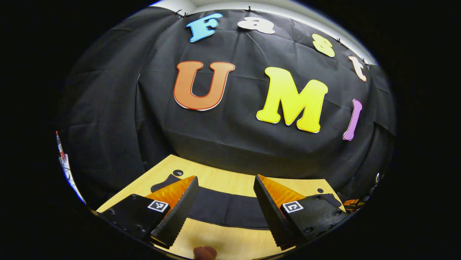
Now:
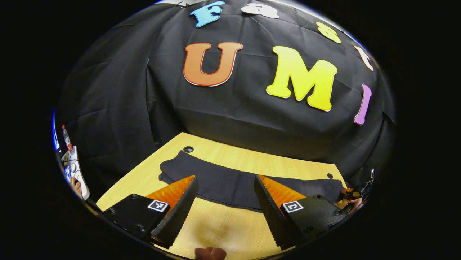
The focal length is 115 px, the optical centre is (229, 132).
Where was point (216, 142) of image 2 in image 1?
[205, 165]
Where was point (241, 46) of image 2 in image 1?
[233, 67]
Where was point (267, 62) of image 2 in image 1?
[258, 85]
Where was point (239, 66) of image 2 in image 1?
[230, 89]
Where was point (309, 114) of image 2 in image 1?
[298, 137]
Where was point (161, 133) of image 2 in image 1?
[149, 154]
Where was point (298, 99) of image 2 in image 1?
[287, 123]
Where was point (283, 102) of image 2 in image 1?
[273, 127]
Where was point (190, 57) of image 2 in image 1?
[181, 76]
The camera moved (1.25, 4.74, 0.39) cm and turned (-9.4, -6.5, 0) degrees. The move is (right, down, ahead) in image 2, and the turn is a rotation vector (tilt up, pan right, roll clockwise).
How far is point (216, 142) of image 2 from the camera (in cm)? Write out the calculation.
In image 1: (205, 165)
Lens distortion: too large to triangulate
Depth by eye: about 69.7 cm
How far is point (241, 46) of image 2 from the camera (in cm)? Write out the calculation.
In image 1: (233, 67)
Lens distortion: too large to triangulate
Depth by eye: about 43.1 cm
